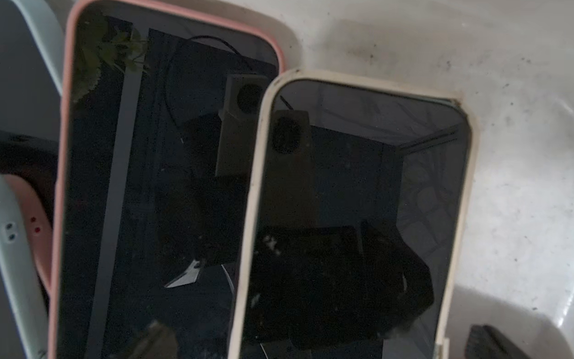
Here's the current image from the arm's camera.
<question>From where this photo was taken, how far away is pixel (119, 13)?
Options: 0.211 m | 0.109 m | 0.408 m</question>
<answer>0.109 m</answer>
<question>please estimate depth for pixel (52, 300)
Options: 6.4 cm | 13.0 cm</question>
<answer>13.0 cm</answer>
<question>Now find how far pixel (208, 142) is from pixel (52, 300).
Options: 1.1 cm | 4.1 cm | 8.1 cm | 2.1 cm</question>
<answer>8.1 cm</answer>
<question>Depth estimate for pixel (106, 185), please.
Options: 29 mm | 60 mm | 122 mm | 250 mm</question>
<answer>122 mm</answer>
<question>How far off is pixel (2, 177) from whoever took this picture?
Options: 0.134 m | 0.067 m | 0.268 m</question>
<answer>0.134 m</answer>
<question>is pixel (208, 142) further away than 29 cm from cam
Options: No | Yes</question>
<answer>No</answer>
